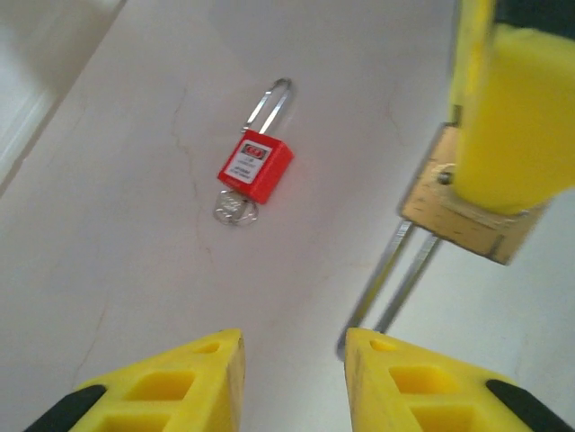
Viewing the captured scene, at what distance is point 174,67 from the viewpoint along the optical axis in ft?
1.25

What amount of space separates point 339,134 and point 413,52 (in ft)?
0.26

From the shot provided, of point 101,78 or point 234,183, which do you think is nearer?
point 234,183

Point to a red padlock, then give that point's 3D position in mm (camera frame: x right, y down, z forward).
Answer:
[257, 167], at (-22, -34, 250)

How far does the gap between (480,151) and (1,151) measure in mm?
567

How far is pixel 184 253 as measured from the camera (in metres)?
0.28

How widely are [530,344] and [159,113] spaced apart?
356 mm

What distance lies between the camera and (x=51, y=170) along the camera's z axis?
1.365 feet

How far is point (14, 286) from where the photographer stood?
365 mm

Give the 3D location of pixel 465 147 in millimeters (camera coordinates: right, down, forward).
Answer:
(37, -14, 74)

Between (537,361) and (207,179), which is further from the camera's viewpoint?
(207,179)

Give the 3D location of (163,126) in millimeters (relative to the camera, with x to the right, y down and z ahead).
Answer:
(-123, -89, 350)

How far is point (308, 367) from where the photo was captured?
20.6cm

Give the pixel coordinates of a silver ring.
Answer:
[235, 211]

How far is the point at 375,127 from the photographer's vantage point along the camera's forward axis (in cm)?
24.4

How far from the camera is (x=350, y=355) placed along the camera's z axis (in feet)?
0.28

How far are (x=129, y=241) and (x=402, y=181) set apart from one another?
0.768 feet

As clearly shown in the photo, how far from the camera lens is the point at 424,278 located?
0.642 feet

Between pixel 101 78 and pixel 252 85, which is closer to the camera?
pixel 252 85
